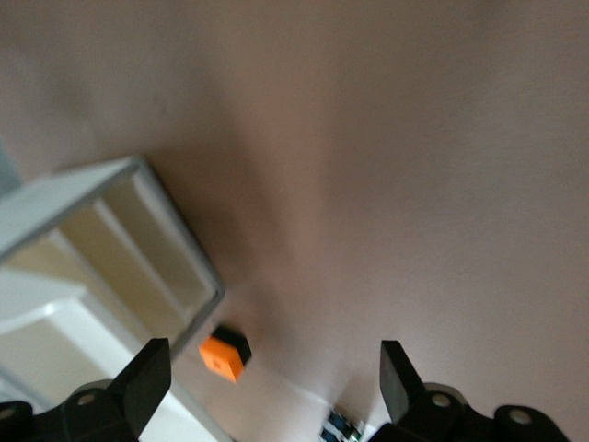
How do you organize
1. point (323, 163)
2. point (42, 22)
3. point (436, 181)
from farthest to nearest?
point (42, 22) → point (323, 163) → point (436, 181)

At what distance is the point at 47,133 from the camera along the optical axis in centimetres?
61.5

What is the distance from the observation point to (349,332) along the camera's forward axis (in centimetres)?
52.9

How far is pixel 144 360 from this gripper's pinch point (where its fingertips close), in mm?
59

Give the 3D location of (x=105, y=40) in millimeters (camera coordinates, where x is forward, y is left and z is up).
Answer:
(409, 223, 214)

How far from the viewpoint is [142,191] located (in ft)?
1.718

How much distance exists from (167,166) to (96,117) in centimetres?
13.3

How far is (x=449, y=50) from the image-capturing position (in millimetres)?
250

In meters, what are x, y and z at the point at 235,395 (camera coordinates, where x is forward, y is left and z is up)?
(1.007, 0.177, -0.484)

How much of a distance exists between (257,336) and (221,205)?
317 millimetres

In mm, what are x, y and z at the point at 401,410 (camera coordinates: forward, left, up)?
(119, -35, -62)

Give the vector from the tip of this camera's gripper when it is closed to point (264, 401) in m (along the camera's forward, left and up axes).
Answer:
(0.748, 0.074, -0.393)

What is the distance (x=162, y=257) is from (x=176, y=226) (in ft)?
0.182

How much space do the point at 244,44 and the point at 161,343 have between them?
281mm

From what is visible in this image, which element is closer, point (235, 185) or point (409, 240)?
point (409, 240)

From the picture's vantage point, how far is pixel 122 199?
0.512 meters

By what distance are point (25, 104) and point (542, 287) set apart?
77.6 cm

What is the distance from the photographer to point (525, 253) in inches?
12.42

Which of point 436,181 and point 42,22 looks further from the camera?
point 42,22

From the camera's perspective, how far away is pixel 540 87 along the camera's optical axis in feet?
0.777

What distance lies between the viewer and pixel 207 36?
0.339 metres

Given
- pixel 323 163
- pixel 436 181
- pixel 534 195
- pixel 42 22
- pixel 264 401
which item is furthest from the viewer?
pixel 264 401

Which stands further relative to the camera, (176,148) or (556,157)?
(176,148)

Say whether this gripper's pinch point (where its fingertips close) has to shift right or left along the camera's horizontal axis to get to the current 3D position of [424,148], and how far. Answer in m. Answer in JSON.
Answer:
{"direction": "right", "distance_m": 0.118}

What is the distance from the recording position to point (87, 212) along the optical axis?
464 mm

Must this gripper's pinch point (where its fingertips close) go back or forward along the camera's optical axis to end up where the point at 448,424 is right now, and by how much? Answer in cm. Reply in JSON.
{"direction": "back", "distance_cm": 7.0}

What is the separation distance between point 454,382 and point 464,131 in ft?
1.182
